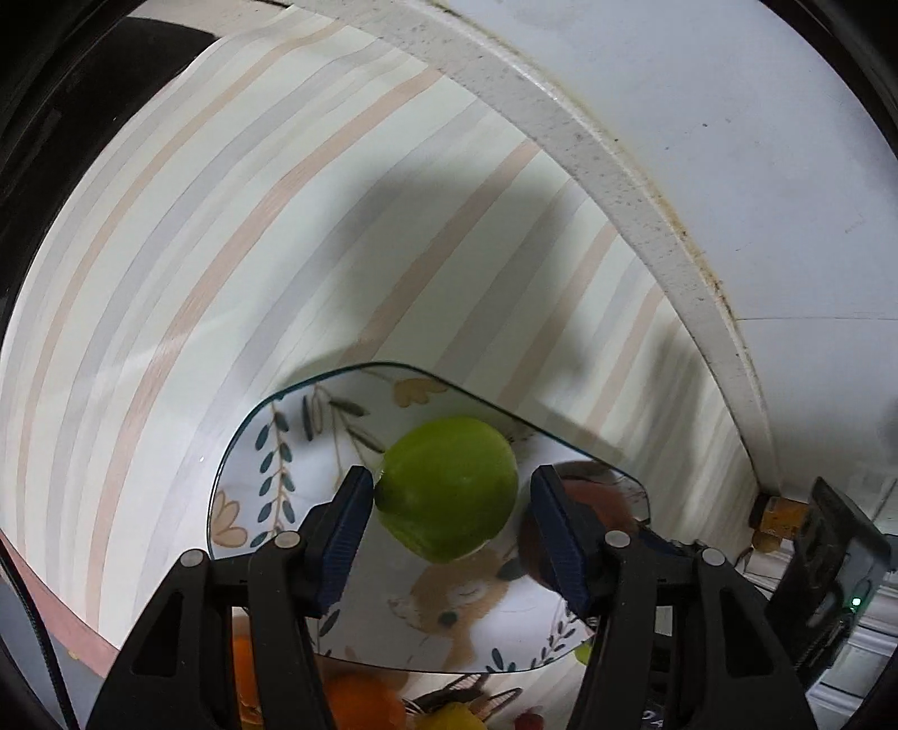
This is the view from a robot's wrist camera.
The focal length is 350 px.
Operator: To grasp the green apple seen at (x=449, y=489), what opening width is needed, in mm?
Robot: 59 mm
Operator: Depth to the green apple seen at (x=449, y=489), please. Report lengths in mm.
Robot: 117 mm
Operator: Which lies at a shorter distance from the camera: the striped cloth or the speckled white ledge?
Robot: the striped cloth
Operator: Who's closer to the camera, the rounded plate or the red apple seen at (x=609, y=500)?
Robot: the rounded plate
